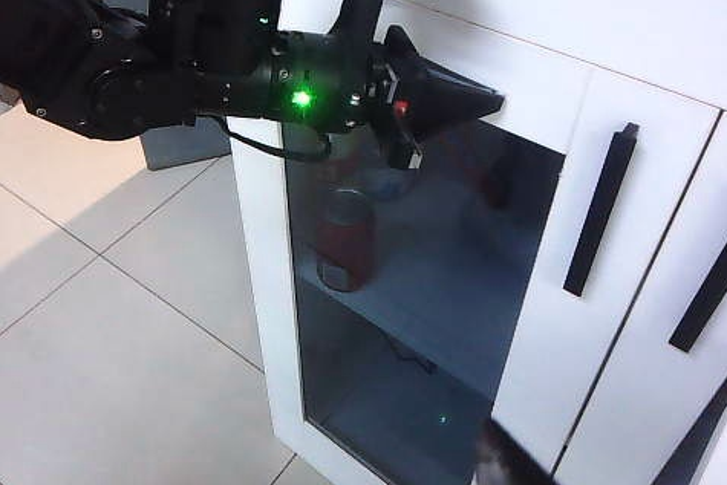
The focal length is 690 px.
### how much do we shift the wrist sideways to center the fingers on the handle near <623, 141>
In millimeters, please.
right by 202

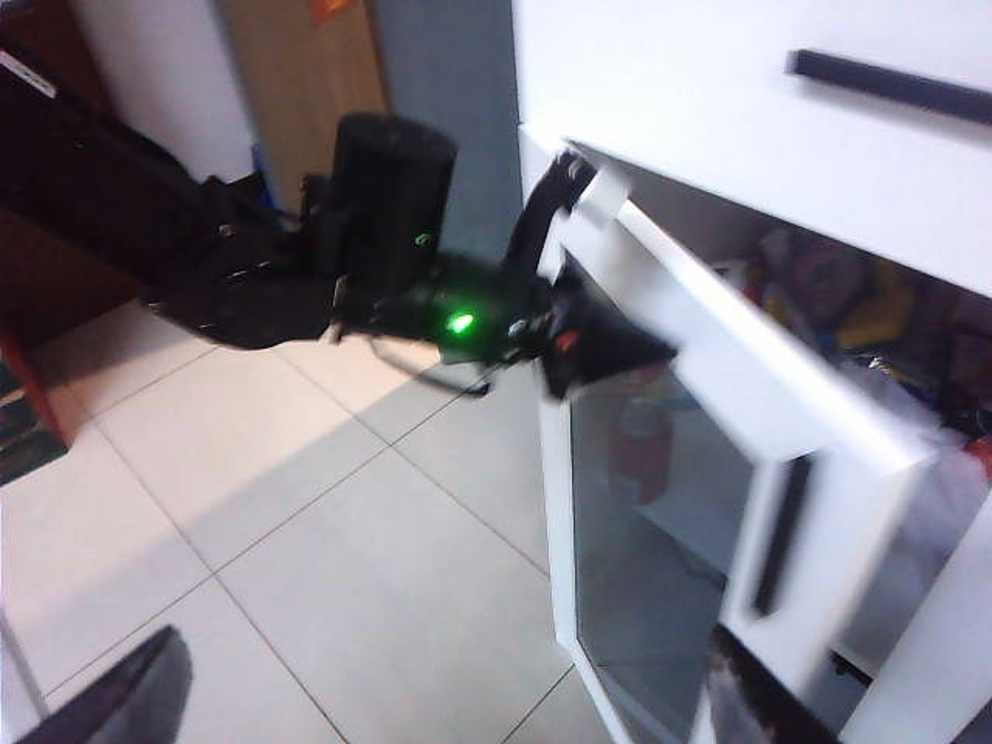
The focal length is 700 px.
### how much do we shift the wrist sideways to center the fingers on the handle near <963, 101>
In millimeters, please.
right by 208

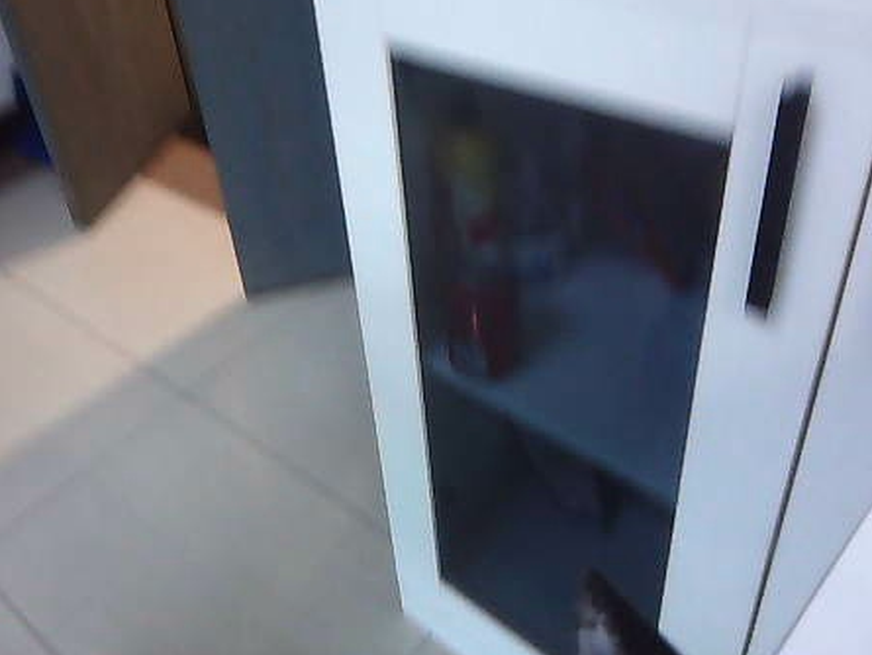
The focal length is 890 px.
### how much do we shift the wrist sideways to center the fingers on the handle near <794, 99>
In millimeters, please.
right by 235

